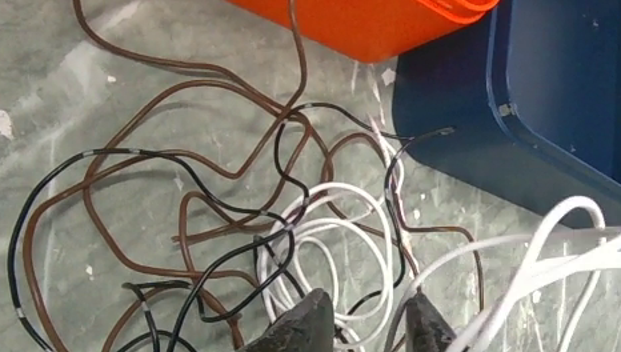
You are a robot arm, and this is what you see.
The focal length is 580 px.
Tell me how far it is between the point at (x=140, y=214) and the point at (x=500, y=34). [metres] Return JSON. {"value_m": 0.138}
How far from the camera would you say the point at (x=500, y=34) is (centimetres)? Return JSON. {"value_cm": 20.8}
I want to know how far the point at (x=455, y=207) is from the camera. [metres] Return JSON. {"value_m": 0.263}
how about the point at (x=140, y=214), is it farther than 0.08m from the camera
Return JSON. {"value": true}
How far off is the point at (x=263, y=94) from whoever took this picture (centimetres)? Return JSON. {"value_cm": 21.4}
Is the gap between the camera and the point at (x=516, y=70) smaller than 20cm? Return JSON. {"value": false}
